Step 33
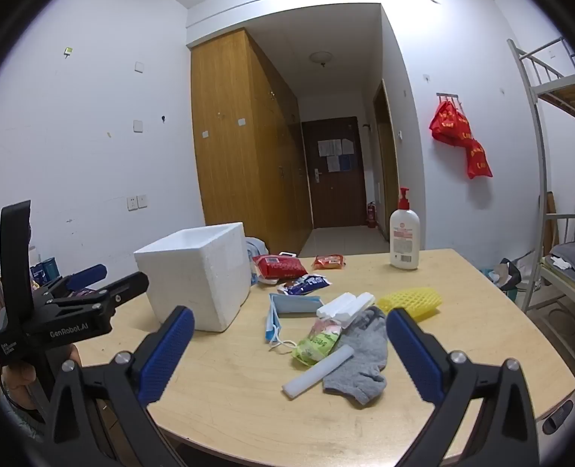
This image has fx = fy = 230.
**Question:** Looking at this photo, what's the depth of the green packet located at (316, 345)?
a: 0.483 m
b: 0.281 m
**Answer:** b

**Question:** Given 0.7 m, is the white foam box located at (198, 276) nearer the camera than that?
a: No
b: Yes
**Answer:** b

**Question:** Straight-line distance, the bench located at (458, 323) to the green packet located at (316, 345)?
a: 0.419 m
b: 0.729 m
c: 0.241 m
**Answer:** c

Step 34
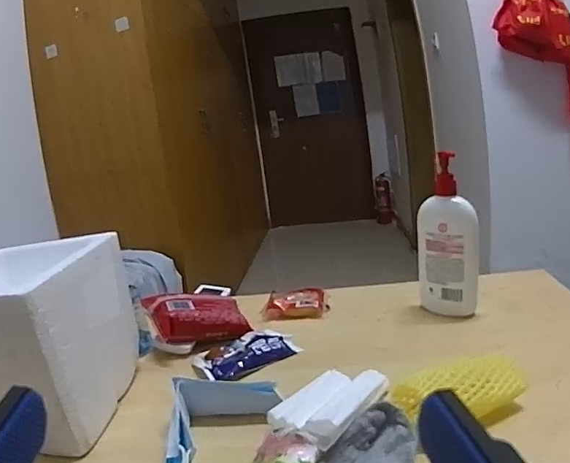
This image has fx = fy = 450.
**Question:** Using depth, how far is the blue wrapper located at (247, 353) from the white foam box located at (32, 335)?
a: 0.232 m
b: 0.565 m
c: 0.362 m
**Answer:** a

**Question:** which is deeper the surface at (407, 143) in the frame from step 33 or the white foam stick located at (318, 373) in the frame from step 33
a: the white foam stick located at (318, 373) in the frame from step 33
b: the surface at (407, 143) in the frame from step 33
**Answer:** b

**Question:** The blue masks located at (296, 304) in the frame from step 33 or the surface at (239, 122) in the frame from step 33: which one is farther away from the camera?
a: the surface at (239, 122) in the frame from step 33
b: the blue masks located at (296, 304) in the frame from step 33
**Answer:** a

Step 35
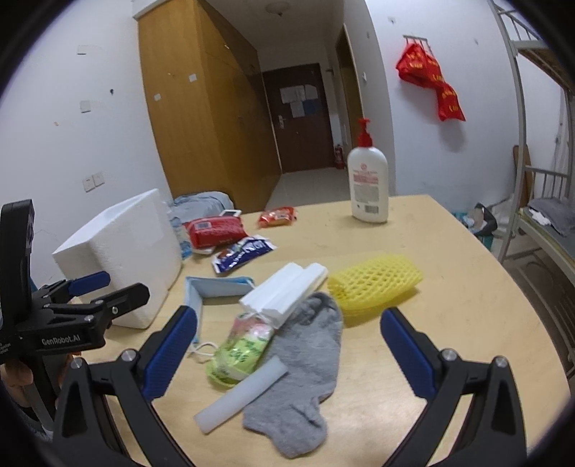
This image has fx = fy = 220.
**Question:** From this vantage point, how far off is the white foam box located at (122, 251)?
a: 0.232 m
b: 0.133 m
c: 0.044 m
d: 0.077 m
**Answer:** a

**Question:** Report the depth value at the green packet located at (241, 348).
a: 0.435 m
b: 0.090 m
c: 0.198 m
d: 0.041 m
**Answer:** c

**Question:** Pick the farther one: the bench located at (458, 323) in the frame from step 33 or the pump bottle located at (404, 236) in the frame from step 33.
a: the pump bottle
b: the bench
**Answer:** a

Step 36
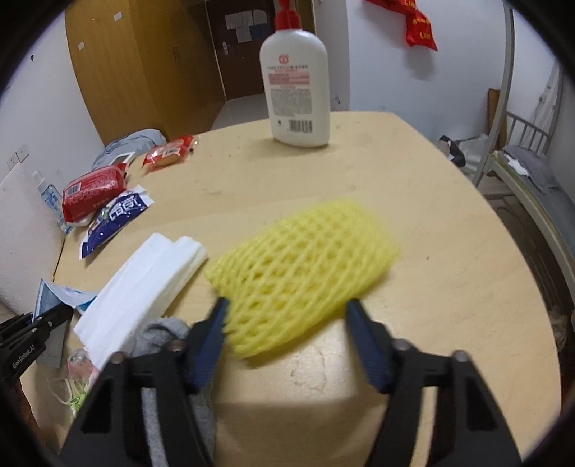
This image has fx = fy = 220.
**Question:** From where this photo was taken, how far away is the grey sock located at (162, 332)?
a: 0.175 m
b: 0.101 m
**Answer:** b

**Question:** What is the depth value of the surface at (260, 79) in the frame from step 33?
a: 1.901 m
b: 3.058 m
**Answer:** a

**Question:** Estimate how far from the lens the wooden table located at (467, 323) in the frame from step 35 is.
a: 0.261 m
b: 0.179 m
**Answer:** b

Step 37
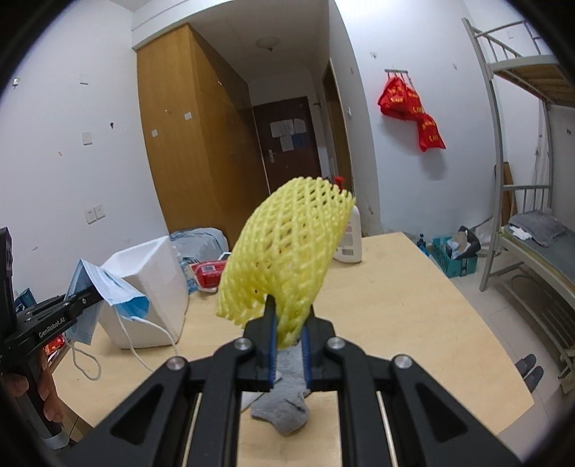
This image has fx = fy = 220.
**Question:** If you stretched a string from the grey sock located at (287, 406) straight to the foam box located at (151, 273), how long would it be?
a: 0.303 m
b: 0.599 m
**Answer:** a

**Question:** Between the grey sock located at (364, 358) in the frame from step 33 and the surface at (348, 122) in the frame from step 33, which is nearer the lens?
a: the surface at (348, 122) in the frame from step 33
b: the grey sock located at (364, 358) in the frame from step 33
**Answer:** b

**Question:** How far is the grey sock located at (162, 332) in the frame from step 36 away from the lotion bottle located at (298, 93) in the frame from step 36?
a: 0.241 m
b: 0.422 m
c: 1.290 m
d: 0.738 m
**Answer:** a

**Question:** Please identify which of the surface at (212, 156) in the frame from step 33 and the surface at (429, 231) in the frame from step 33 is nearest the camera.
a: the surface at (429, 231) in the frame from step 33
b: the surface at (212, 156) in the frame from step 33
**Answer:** a

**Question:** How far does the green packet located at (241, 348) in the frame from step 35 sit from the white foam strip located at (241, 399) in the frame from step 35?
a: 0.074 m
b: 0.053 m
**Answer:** b

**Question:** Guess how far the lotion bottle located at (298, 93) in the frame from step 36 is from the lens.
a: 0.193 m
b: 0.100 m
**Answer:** a

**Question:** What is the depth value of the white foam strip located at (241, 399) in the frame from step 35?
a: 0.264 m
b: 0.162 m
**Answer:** b

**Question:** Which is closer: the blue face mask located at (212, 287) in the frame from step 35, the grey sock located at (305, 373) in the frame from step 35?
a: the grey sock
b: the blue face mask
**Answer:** a

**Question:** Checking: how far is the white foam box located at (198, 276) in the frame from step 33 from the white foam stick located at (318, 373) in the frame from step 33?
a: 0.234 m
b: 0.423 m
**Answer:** a

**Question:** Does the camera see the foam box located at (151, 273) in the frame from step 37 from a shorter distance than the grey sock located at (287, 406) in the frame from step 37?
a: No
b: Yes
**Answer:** a

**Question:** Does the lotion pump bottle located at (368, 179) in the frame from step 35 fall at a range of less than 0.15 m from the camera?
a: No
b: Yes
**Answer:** a

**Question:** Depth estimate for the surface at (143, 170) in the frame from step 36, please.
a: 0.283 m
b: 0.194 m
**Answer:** a

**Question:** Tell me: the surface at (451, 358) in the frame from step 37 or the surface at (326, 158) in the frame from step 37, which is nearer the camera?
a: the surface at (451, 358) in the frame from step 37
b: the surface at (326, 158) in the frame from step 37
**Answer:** a

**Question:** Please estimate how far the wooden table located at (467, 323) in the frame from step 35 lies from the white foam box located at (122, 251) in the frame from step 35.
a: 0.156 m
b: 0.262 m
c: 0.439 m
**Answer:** c

